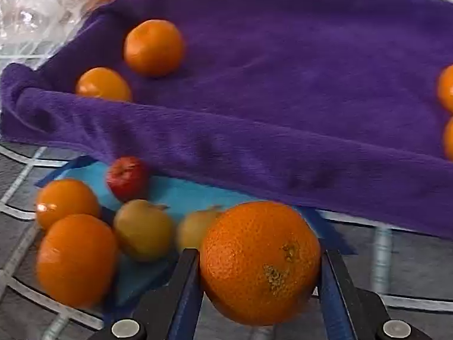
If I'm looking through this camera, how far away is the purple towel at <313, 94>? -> 0.224 metres
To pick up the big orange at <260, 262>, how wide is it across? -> 0.036 metres
